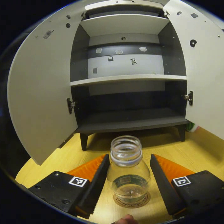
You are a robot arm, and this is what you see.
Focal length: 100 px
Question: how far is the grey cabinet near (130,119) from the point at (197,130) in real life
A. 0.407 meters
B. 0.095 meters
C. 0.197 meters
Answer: A

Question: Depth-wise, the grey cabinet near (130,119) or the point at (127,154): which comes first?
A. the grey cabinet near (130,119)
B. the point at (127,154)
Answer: B

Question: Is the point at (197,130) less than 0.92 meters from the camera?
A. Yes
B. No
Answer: A

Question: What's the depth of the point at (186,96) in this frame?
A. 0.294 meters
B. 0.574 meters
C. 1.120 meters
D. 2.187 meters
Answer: A

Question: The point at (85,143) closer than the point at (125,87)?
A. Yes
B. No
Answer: A

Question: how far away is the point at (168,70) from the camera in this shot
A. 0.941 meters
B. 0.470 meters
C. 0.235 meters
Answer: B

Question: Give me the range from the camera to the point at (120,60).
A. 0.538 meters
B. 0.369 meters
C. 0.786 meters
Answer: A

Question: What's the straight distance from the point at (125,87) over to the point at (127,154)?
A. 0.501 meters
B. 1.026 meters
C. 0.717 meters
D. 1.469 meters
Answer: A

